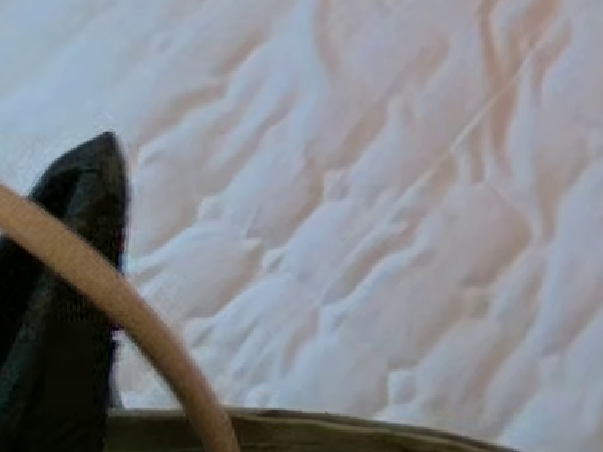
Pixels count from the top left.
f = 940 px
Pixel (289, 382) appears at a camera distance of 56.7 cm.
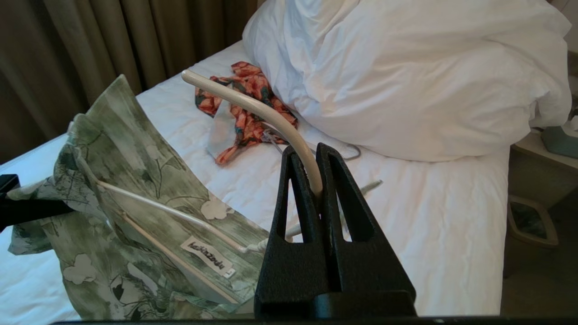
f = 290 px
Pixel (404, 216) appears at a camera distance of 72.5 cm.
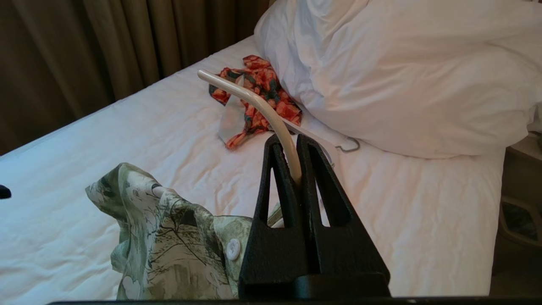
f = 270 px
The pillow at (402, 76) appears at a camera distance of 75.8 cm.
